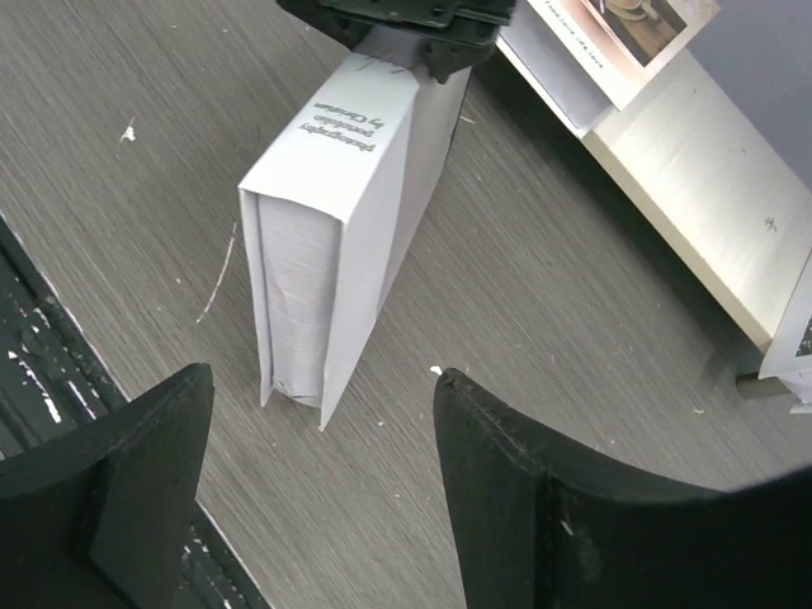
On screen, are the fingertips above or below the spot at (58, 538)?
The fingertips appear above the spot at (58, 538) in the image.
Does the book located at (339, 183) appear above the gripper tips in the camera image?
Yes.
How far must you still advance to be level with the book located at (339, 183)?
The book located at (339, 183) is 7.0 centimeters ahead.
